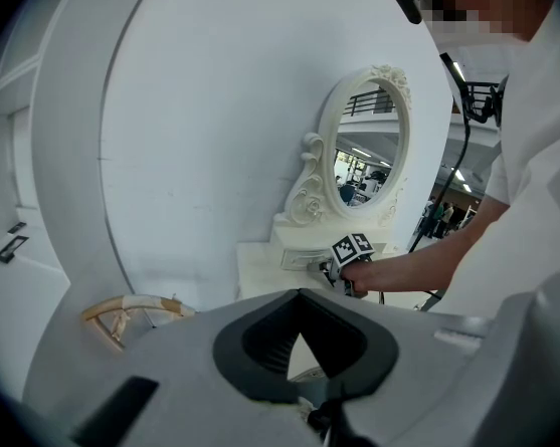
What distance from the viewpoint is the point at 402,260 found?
0.836 feet

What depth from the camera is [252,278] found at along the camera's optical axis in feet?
1.43

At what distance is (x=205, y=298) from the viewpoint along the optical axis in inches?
26.44

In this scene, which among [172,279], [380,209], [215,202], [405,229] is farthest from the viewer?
[405,229]

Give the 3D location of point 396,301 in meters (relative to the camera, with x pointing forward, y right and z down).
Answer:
(0.433, 0.423, 0.296)

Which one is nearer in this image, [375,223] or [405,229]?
[375,223]

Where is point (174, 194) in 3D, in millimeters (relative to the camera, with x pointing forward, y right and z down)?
(453, -354, -95)

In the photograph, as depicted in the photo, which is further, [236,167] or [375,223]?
[375,223]

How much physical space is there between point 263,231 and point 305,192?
22.4 cm

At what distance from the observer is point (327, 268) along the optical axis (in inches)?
15.41

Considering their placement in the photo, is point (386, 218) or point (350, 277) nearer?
point (350, 277)

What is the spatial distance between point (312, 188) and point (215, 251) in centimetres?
44.5

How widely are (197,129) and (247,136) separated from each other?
15.8cm

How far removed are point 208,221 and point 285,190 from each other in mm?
301

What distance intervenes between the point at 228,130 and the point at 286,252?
42.5 centimetres

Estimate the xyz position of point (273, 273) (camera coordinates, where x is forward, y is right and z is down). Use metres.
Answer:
(0.471, -0.020, 0.160)

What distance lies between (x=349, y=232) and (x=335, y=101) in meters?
0.53

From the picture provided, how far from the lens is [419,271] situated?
0.727 feet

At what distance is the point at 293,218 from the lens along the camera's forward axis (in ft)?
1.80

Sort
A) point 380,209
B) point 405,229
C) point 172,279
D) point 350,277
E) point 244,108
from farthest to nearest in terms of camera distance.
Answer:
point 405,229
point 380,209
point 172,279
point 244,108
point 350,277

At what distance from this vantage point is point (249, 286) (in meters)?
0.41

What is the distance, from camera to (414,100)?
0.47 m

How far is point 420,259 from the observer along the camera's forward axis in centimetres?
22.4
